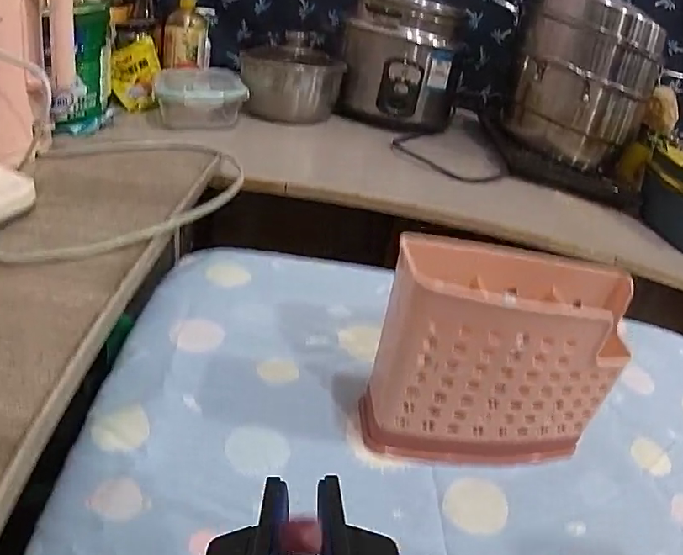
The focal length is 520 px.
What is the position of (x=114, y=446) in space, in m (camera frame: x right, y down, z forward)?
(-0.160, 0.116, 0.325)

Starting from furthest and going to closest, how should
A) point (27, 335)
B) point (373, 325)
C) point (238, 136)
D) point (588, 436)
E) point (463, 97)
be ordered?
point (463, 97)
point (238, 136)
point (373, 325)
point (588, 436)
point (27, 335)

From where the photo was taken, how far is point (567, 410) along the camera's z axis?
0.355 meters

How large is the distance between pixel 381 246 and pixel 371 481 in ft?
1.695

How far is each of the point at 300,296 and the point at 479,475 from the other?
251 mm

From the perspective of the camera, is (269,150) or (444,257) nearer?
(444,257)

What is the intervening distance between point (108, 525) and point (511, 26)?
1228mm

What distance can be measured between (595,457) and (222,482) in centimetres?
31.2

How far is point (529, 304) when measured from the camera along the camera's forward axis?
294 millimetres

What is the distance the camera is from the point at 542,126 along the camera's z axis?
845 mm

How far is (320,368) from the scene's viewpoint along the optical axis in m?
0.431

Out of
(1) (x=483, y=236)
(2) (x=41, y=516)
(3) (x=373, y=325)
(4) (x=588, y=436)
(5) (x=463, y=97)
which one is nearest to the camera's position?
(2) (x=41, y=516)

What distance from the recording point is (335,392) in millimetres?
410

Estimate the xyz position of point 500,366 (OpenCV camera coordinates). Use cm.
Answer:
(10.3, 5.5, 31.9)

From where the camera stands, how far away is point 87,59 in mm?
658

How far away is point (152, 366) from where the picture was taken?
0.398 m

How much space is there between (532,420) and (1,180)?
549 millimetres

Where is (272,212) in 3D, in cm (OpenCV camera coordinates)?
(-10.6, -10.2, 79.3)

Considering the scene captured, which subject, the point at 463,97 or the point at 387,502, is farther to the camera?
the point at 463,97

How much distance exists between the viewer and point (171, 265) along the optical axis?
22.13 inches

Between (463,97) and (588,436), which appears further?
(463,97)

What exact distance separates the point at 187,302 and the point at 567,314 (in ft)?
1.105

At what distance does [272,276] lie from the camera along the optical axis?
0.540m
